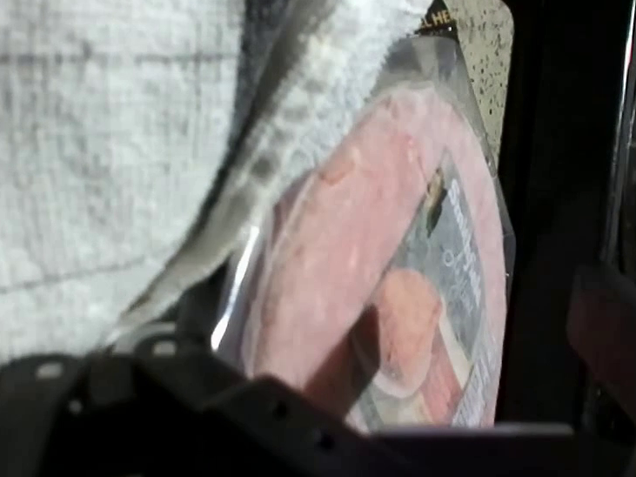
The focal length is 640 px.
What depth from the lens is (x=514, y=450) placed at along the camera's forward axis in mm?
95

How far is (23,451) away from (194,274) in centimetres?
5.1

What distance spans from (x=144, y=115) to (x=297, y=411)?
0.057 meters

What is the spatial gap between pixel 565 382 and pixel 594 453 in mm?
228

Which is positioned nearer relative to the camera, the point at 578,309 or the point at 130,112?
the point at 130,112

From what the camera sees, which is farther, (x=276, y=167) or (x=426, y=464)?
(x=276, y=167)

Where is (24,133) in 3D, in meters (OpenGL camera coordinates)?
(-0.046, 0.017, -0.098)

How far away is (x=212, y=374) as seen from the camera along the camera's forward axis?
107 mm

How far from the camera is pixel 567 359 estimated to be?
309mm

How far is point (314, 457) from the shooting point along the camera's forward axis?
8.3 centimetres

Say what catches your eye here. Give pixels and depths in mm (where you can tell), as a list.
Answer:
- white towel (46, 117): 99 mm
- sliced-meat pack (359, 222)

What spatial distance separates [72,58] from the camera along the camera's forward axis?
0.098 meters

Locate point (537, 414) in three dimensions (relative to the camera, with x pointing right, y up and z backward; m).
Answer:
(0.103, -0.083, -0.314)

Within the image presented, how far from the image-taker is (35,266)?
104mm

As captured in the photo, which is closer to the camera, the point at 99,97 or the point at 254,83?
the point at 99,97

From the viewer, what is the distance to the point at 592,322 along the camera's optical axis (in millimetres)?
153

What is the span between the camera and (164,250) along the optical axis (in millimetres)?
124
